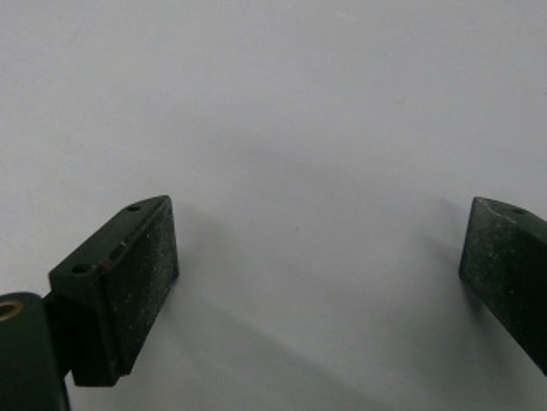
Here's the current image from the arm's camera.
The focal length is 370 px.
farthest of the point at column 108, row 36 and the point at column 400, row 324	The point at column 108, row 36.
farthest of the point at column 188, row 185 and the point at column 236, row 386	The point at column 188, row 185.
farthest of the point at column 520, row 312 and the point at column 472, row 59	The point at column 472, row 59.
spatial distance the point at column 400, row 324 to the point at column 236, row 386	5.9 cm.
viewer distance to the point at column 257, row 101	16.8 cm.
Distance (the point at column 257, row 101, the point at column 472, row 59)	11.0 cm.
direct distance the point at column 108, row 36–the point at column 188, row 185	9.5 cm.
